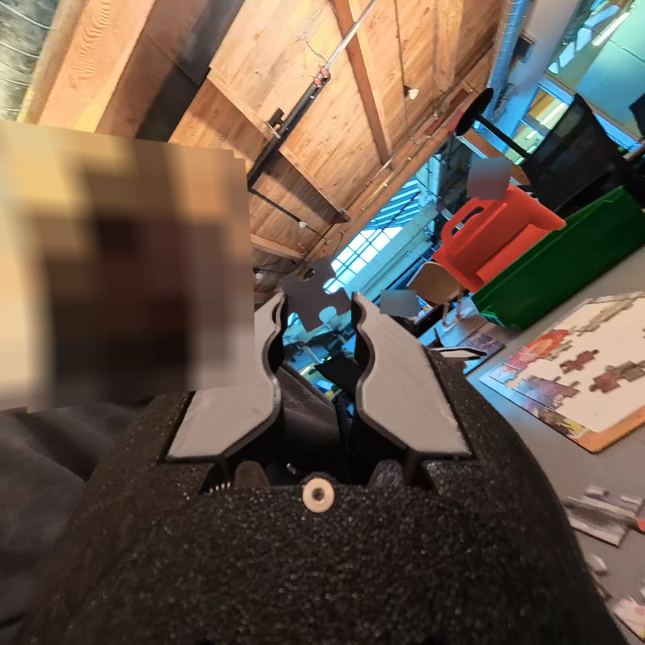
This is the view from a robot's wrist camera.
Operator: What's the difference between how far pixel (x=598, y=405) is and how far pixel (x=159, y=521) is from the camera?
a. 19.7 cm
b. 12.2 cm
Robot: a. 19.7 cm
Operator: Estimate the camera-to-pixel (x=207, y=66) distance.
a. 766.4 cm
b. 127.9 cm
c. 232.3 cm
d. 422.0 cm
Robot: b. 127.9 cm
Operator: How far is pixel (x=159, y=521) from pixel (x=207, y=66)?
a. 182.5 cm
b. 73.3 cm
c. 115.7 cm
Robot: a. 182.5 cm
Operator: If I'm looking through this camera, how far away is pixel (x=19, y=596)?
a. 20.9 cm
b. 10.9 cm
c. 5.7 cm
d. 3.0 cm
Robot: a. 20.9 cm
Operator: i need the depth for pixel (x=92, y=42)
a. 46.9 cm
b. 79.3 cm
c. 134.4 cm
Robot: c. 134.4 cm
